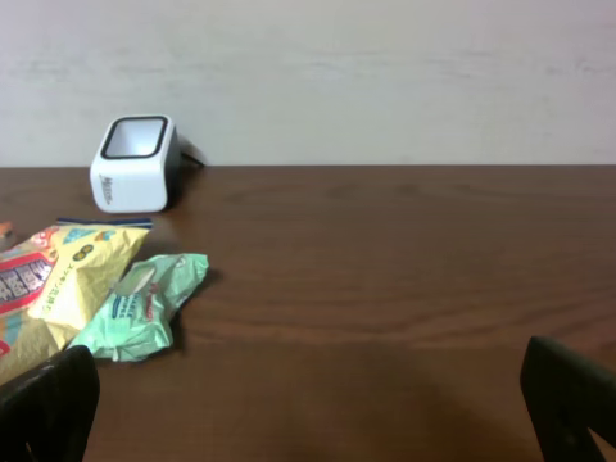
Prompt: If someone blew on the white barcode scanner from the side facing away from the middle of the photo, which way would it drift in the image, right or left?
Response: Right.

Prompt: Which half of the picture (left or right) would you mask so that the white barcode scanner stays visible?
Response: Right.

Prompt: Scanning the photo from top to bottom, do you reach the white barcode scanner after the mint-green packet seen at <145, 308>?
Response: No.

